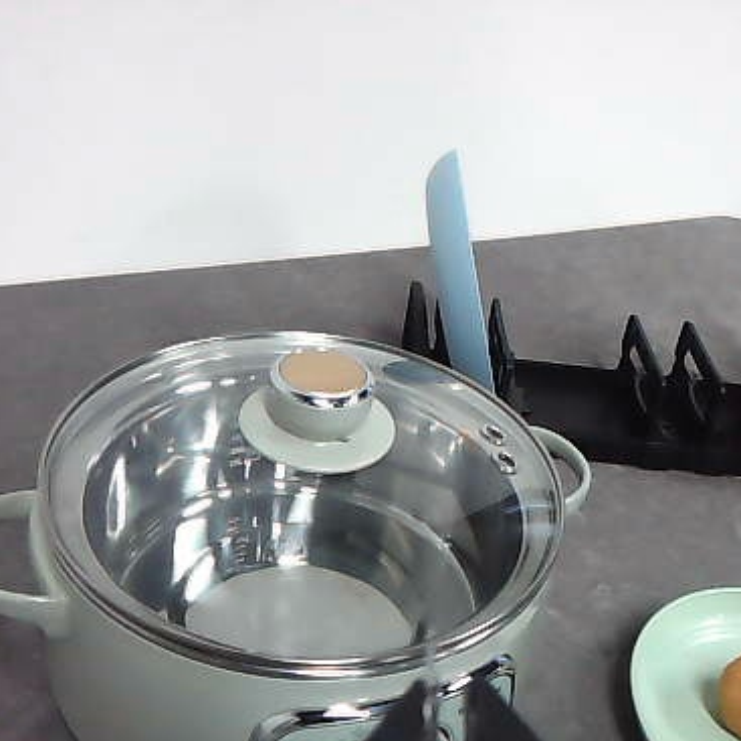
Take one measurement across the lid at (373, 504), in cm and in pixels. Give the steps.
True size ≈ 23.7 cm
Edges: (39, 504), (562, 504)
Size in pixels = 562 − 39 = 523 px
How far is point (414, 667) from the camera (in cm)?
36.4
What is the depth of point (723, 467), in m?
0.744
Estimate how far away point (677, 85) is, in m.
1.027
